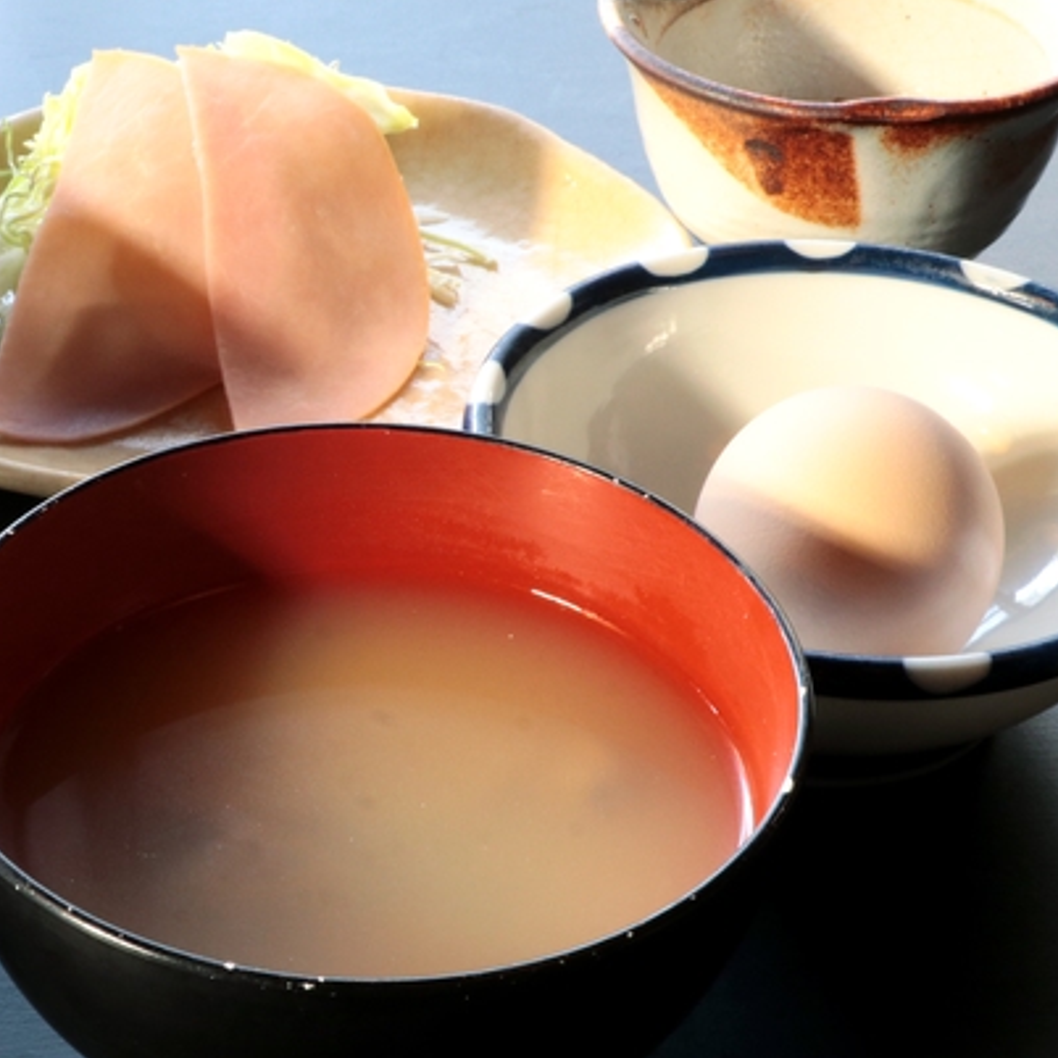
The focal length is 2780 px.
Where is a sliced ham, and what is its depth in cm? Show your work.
Pixel: (111, 272)
Edges: (75, 440), (153, 56)
Span in pixels = √((153 - 75)² + (440 - 56)²) = 392 px
Physical span ≈ 7.0 cm
Distance from the camera = focal length · physical span / span in pixels = 2780 · 7.0 / 392 = 49.6 cm
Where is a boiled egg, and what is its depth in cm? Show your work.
Pixel: (861, 519)
Edges: (735, 438), (990, 604)
Span in pixels = √((990 - 735)² + (604 - 438)²) = 304 px
Physical span ≈ 4.2 cm
Distance from the camera = focal length · physical span / span in pixels = 2780 · 4.2 / 304 = 38.4 cm
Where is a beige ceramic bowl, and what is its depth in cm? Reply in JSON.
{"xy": [856, 64], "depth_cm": 51.0}
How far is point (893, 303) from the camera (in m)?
0.428
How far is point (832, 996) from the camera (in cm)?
36.7
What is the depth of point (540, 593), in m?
0.364
